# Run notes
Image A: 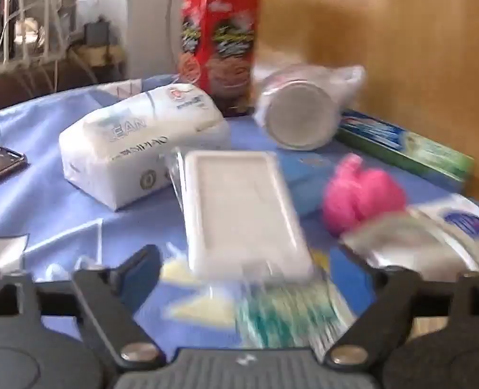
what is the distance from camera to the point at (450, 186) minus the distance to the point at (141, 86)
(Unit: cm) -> Approximately -20.7 centimetres.
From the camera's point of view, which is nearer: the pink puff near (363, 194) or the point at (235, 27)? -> The pink puff near (363, 194).
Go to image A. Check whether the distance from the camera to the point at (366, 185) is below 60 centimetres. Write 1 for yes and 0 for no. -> 1
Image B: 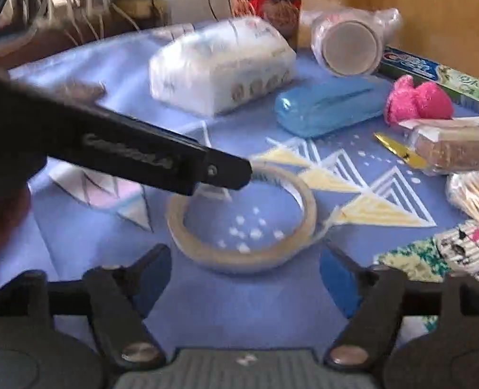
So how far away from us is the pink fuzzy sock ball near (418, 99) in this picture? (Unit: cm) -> Approximately 28.0 centimetres.
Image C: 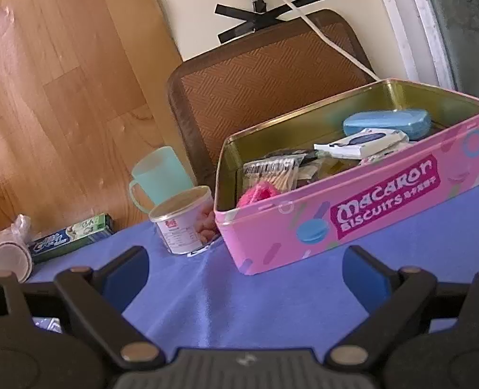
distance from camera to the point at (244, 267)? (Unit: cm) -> Approximately 32.5 centimetres.
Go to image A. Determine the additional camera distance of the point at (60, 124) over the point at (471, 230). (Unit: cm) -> Approximately 16.5 centimetres.
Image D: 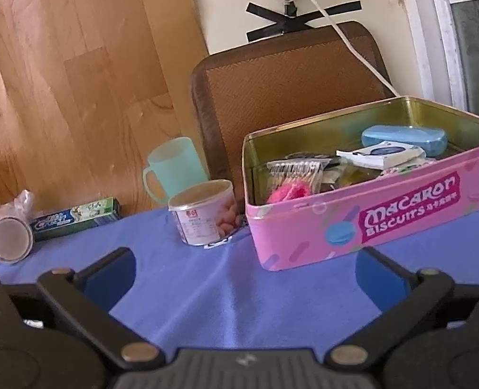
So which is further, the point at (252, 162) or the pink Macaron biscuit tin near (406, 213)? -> The point at (252, 162).
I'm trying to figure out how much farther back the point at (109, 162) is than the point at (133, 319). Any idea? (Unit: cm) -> Approximately 32.6 centimetres.
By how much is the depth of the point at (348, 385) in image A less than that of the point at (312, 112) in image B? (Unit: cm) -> 24.5 centimetres.
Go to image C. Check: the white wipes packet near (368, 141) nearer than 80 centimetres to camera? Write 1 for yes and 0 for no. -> 1
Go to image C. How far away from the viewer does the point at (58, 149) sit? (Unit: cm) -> Approximately 62.1 centimetres.
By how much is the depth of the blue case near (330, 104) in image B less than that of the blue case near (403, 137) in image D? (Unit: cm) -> 16.0 centimetres.
